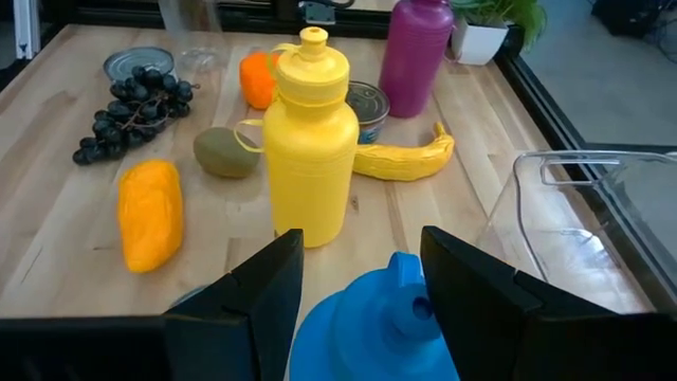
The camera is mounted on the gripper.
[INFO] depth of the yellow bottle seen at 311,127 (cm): 23.5
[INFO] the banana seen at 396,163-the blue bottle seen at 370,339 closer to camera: blue bottle
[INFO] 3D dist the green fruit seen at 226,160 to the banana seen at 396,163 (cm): 18.0
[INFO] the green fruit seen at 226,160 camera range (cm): 35.3
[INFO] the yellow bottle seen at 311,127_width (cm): 6.7
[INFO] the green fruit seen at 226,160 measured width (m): 0.065
